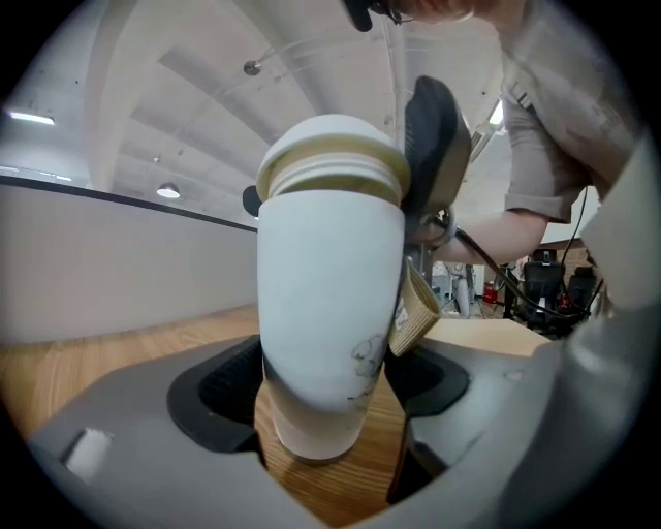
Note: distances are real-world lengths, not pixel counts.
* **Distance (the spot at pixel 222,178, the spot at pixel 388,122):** 5184 millimeters.
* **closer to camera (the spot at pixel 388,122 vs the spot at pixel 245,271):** The spot at pixel 245,271.
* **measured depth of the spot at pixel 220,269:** 380 millimeters.
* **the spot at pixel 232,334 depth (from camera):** 265 millimeters.
